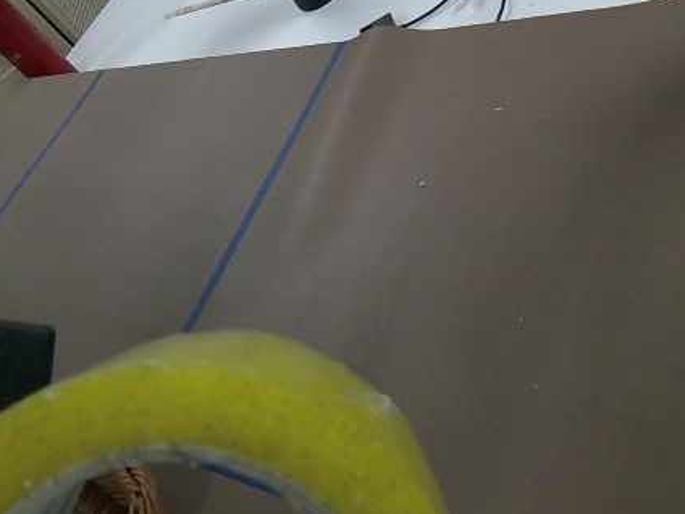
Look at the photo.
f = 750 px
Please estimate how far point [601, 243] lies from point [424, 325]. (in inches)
roughly 4.7 inches

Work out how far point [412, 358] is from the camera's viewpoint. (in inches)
roughly 18.3 inches

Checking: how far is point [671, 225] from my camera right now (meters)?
roughly 0.424 meters

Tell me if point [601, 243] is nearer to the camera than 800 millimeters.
yes

